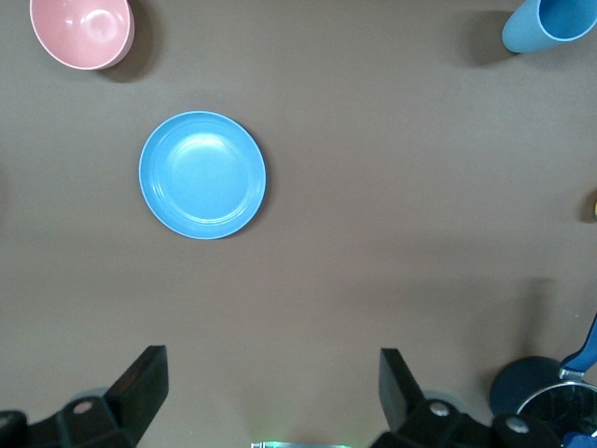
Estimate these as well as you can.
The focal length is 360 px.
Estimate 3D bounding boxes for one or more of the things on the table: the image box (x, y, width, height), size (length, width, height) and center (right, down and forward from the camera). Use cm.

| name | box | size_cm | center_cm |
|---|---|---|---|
| blue plate | [139, 111, 127, 128] | [19.4, 19.3, 1.8] | [-15.1, -7.5, 57.5] |

